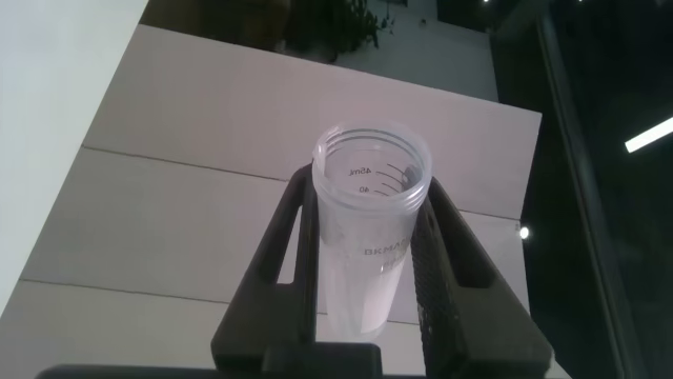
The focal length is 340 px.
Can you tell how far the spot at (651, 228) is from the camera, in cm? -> Close to 287.9 centimetres.
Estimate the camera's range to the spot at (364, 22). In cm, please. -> I'd say 411.3 centimetres.
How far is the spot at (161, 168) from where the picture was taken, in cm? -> I'd say 102.8 centimetres.
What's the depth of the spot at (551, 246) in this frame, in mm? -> Depth: 3373 millimetres.
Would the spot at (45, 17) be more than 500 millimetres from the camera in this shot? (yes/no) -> No.
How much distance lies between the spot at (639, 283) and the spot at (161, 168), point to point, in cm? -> Roughly 371.0 centimetres.
